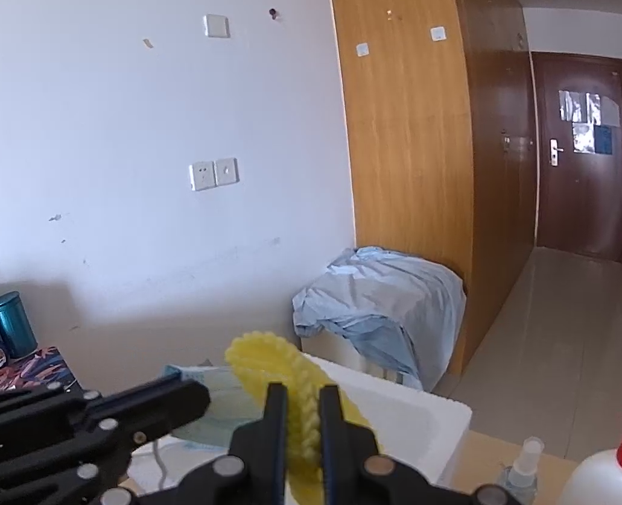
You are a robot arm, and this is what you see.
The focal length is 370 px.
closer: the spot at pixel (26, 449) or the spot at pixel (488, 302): the spot at pixel (26, 449)
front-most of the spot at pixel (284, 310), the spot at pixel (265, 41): the spot at pixel (265, 41)
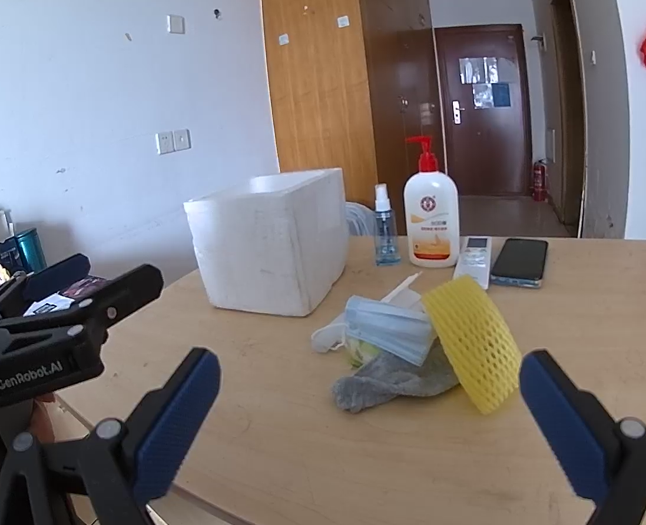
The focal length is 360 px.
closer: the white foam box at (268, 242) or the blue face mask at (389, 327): the blue face mask
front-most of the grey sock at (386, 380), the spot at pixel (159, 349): the grey sock at (386, 380)
